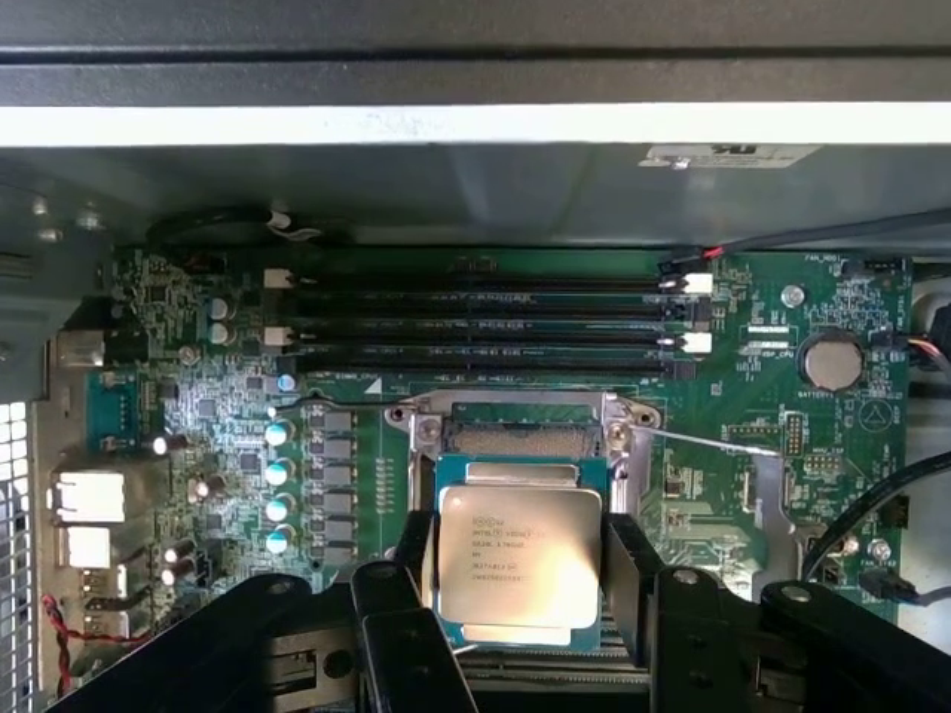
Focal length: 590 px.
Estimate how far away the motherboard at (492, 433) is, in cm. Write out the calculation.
Physical size ≈ 30.9 cm
Opposite edges: (86, 441), (903, 426)
Size in the image = √((903 - 86)² + (441 - 426)²) = 817 px
Distance = focal length · physical size / size in the image = 590 · 30.9 / 817 = 22.3 cm
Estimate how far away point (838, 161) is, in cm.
11.5
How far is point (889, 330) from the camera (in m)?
0.214
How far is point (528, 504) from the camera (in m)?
0.141
